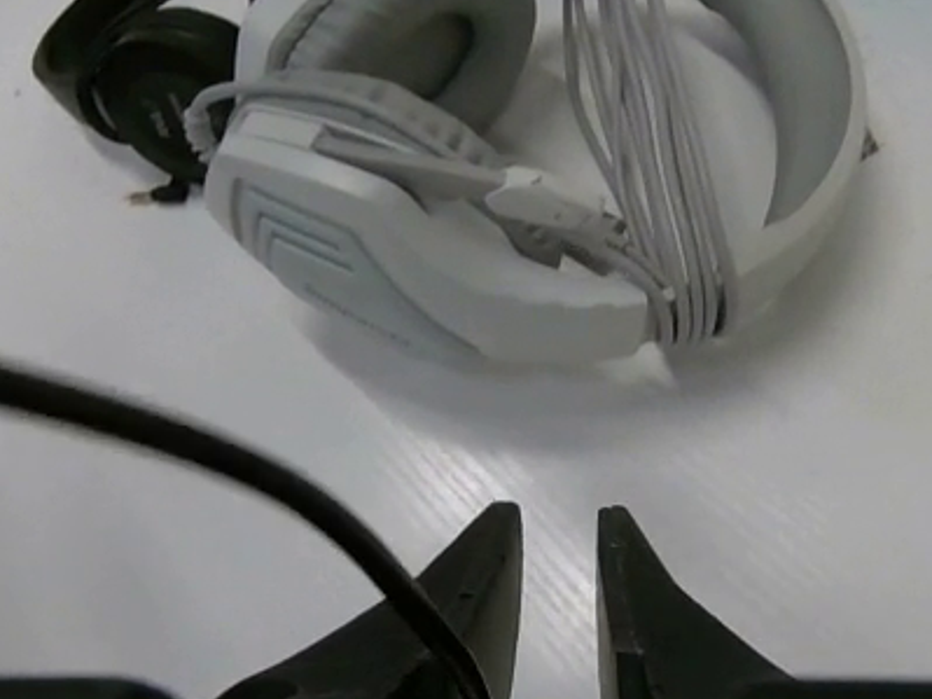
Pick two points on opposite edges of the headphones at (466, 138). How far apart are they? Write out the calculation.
Real size ≈ 21.3 cm
Endpoints: (206, 182), (860, 72)
Size in pixels = √((860 − 206)² + (182 − 72)²) = 663 px
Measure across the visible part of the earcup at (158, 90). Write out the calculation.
Real size ≈ 6.2 cm
Endpoints: (140, 156), (181, 10)
Size in pixels = √((181 − 140)² + (156 − 10)²) = 152 px
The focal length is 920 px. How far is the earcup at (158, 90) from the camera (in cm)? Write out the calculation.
Distance = focal length × real size / size in pixels = 920 × 6.2 / 152 = 37.5 cm
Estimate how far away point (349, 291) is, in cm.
27.7
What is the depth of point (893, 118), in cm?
34.8
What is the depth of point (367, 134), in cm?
25.5
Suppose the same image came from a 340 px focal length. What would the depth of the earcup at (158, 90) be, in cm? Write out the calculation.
Distance = focal length × real size / size in pixels = 340 × 6.2 / 152 = 13.9 cm
